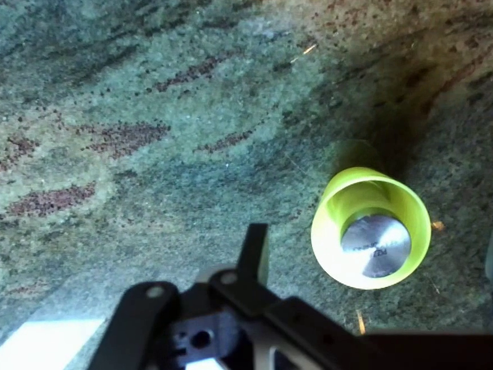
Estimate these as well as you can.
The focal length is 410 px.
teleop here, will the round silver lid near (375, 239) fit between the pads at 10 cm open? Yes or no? yes
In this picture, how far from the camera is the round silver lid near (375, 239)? Roughly 25.4 cm.
